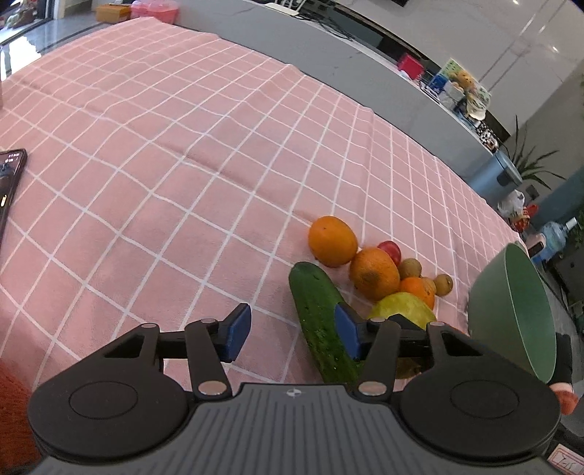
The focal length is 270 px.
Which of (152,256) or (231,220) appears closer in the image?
(152,256)

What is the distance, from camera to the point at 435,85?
138.4 cm

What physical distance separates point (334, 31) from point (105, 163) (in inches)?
65.64

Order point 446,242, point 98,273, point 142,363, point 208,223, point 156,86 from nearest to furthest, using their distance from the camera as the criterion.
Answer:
point 142,363
point 98,273
point 208,223
point 156,86
point 446,242

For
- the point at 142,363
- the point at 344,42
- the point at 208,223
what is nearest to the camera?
the point at 142,363

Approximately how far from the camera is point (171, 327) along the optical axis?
0.16m

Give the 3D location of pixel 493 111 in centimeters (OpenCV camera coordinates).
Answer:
(141.9, -94.3, 136.1)

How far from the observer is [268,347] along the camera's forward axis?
0.18 meters

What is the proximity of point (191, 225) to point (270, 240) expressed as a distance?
0.216 feet

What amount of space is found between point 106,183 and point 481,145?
191.0cm

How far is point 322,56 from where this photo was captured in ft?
4.27

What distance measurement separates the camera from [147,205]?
0.19m

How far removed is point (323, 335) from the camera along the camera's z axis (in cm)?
17.3

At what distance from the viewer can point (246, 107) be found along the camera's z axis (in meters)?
0.31

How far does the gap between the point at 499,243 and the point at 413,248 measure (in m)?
0.33

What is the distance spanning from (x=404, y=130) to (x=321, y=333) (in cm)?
170.4

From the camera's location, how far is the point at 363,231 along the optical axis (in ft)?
0.91

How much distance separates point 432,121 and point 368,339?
5.692ft

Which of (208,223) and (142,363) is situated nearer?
(142,363)

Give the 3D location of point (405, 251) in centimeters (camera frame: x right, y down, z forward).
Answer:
(12.9, 0.7, 29.3)

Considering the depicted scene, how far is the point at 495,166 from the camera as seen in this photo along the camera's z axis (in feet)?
3.93

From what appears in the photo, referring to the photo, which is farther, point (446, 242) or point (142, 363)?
point (446, 242)

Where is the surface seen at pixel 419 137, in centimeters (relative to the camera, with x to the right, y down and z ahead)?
(81.0, -69.3, 151.5)
